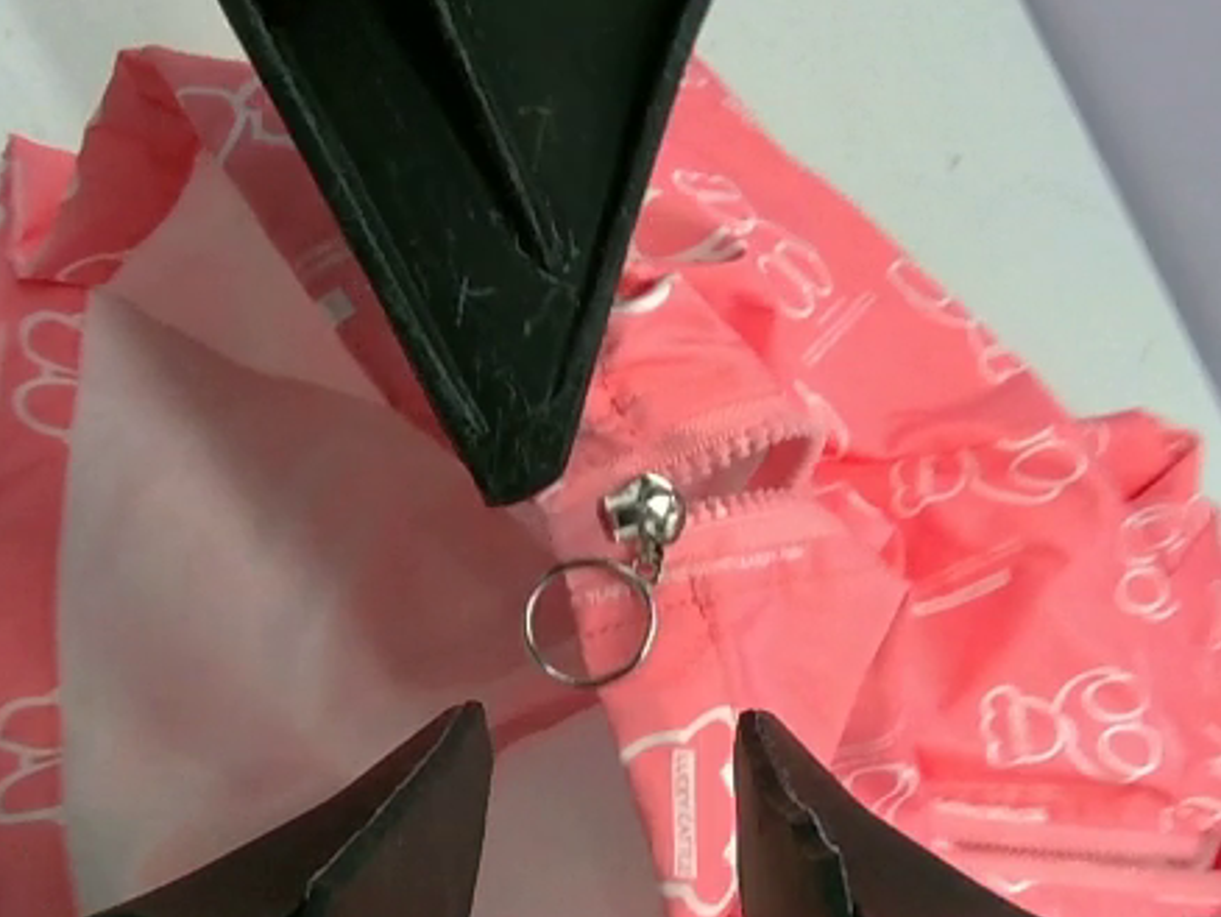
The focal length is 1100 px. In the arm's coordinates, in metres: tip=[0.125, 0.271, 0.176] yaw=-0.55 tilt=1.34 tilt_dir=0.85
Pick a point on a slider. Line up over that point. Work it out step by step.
Slider: at (650, 517)
Spot straight below the gripper: (244, 878)
Offset right in the image ~ 0.006 m
Offset up in the image ~ 0.036 m
Image right, in the arm's axes = (cos(yaw), sin(yaw)) = (cos(-0.55), sin(-0.55)) = (0.853, -0.523)
Image up, in the arm's axes = (-sin(yaw), cos(yaw)) = (0.523, 0.853)
Move = offset right * image right + offset up * image up = 0.006 * (0.853, -0.523) + 0.036 * (0.523, 0.853) = (0.024, 0.028) m
Goal = tip + move = (0.125, 0.271) + (0.024, 0.028) = (0.149, 0.299) m
Length of the move = sqrt(0.024**2 + 0.028**2) = 0.037 m
Lined up before the move (within 0.02 m)? 0.037 >= 0.02, so no
